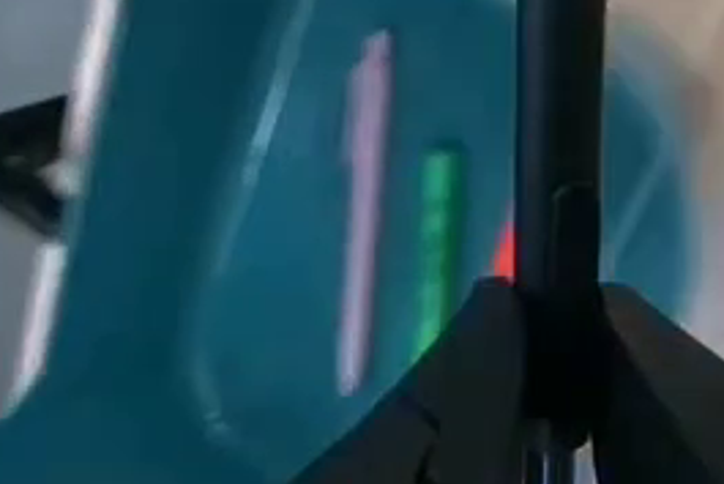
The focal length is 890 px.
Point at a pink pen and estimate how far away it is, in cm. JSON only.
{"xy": [370, 75], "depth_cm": 32.2}
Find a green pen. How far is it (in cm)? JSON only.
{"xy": [438, 247], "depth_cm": 32.9}
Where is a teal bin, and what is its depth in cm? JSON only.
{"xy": [184, 408], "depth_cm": 38.1}
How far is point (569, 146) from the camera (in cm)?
9.7
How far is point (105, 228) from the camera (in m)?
0.316
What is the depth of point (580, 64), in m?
0.095
